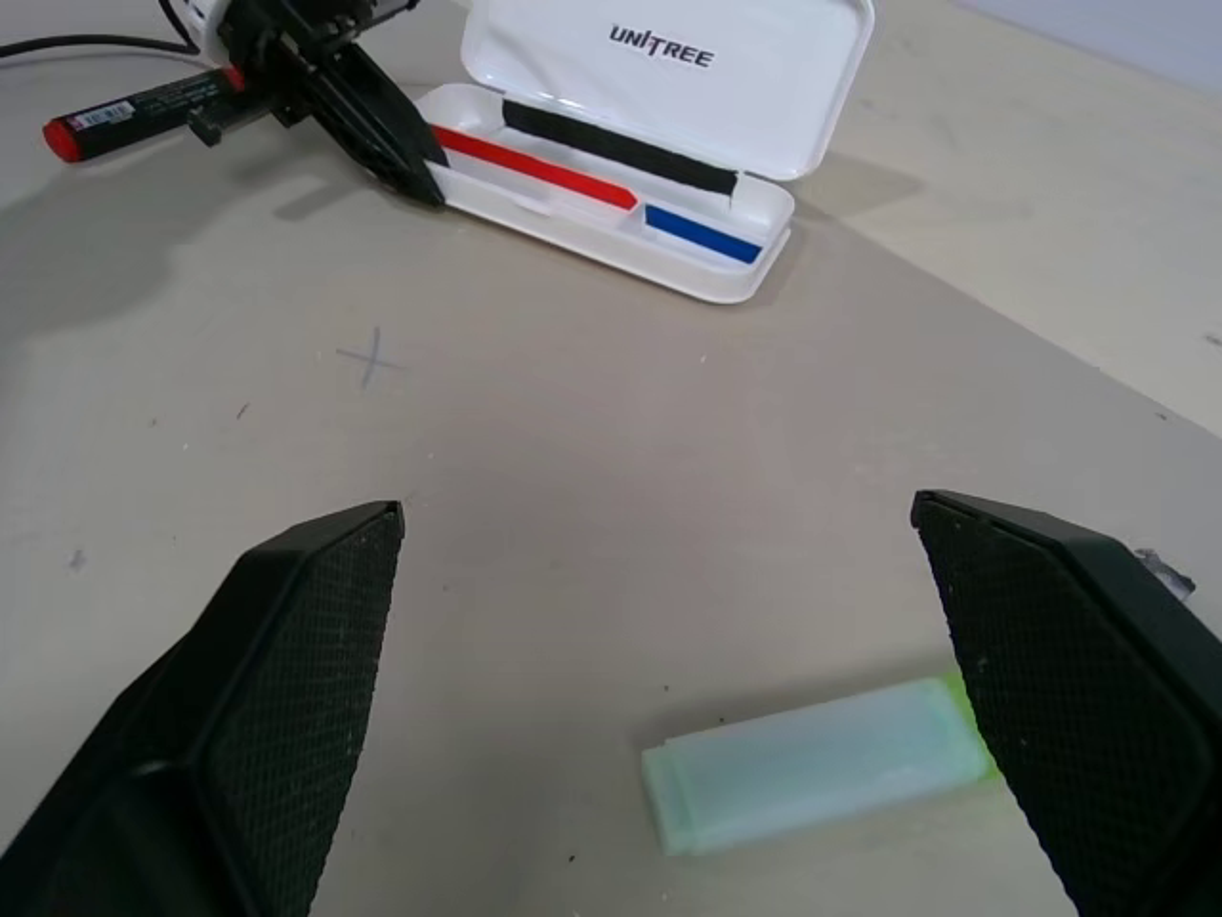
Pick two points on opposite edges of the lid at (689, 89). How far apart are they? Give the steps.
True size ≈ 17.9 cm
Endpoints: (497, 89), (848, 89)
Size in pixels = 848 - 497 = 351 px
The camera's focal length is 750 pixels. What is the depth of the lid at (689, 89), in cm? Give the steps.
Depth = focal length × true size / size in pixels = 750 × 17.9 / 351 = 38.2 cm
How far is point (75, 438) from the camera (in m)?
0.246
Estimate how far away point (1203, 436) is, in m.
0.307
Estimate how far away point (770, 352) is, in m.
0.312
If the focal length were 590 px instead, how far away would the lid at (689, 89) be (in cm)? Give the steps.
Depth = focal length × true size / size in pixels = 590 × 17.9 / 351 = 30.1 cm
